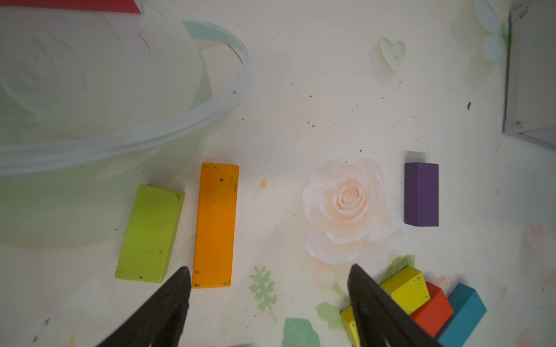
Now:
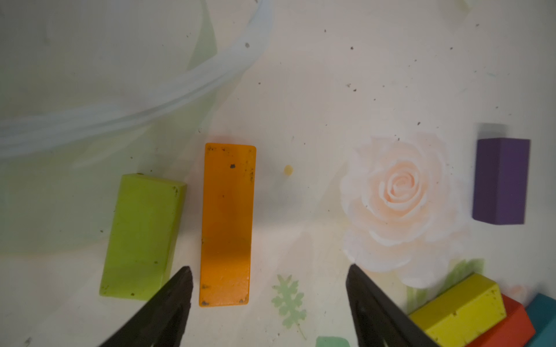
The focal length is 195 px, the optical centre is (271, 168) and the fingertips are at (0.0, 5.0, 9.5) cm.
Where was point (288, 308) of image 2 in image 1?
[262, 294]
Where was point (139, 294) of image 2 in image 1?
[146, 277]
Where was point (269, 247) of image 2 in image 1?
[248, 243]
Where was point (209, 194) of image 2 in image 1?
[204, 199]
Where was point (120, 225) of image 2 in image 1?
[135, 223]
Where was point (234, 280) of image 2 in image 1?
[219, 267]
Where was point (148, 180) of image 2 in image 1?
[157, 189]
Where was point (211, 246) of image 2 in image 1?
[203, 239]
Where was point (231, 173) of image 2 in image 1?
[220, 185]
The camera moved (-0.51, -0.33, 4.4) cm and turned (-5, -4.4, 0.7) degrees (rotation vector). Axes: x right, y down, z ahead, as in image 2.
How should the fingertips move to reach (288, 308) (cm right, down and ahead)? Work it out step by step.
In image 1: (262, 294)
Lens distortion: small
Without the rotation = (262, 294) rotated by (5, 4.4, -0.7) degrees = (278, 271)
Parallax in y = 271 − 308 = -37 px
Pixels from centre = 271 − 168 = 103 px
Depth = (focal length × move down − pixels from centre × move ahead) / parallax = (195 × (-0.33) − 103 × 4.4) / (-37) = (-64.35 − 453.2) / (-37) = -517.55 / (-37) = 14.0 cm
Right of the camera ≈ 1.2 cm
Down from the camera ≈ 9.5 cm
From the fingertips = (right, down, depth) − fingertips = (1.2, 9.5, 14.0) − (0.0, 5.0, 9.5) = (1.2, 4.5, 4.5) cm
Between the fingers? no
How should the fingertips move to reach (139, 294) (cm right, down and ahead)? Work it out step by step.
In image 1: (146, 277)
Lens distortion: small
Without the rotation = (146, 277) rotated by (5, 4.4, -0.7) degrees = (172, 253)
Parallax in y = 253 − 294 = -41 px
Pixels from centre = 253 − 168 = 85 px
Depth = (focal length × move down − pixels from centre × move ahead) / parallax = (195 × (-0.33) − 85 × 4.4) / (-41) = (-64.35 − 374) / (-41) = -438.35 / (-41) = 10.7 cm
Right of the camera ≈ -7.3 cm
Down from the camera ≈ 6.5 cm
From the fingertips = (right, down, depth) − fingertips = (-7.3, 6.5, 10.7) − (0.0, 5.0, 9.5) = (-7.3, 1.5, 1.2) cm
Between the fingers? no
